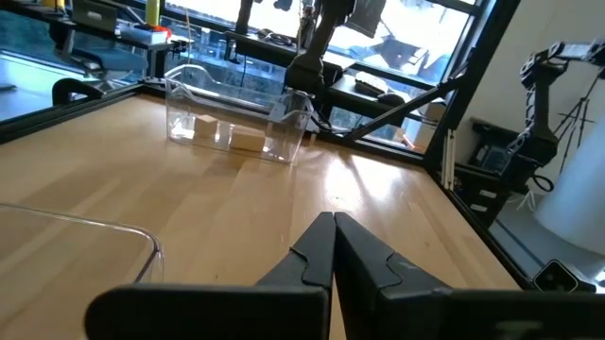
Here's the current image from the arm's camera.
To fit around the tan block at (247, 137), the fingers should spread 0.060 m.
